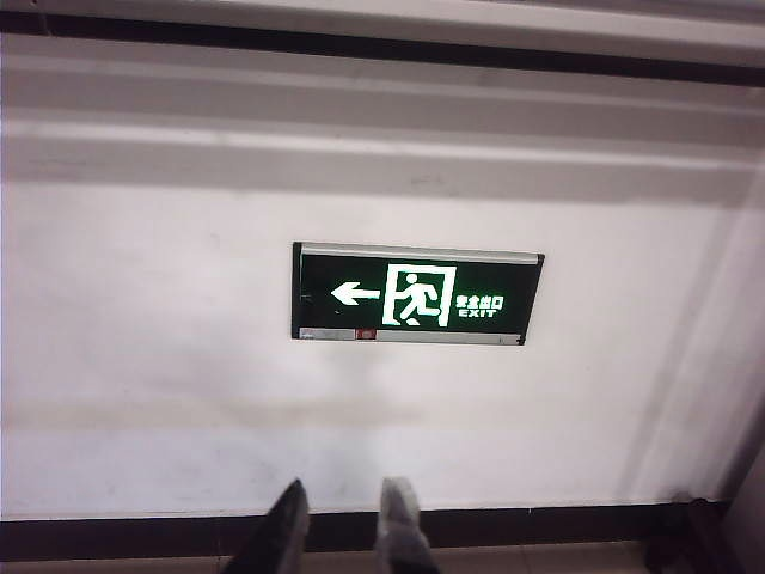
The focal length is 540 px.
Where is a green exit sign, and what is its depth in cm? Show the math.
Position in the image: (354, 292)
Edge pixels: (293, 290), (534, 297)
Apparent size = sqrt((534 - 293)**2 + (297 - 290)**2) = 241 px
Physical size ~ 35.8 cm
Depth = focal length * physical size / apparent size = 540 * 35.8 / 241 = 80.2 cm
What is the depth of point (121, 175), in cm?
67.4
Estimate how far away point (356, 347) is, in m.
0.838
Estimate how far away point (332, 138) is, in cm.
68.0
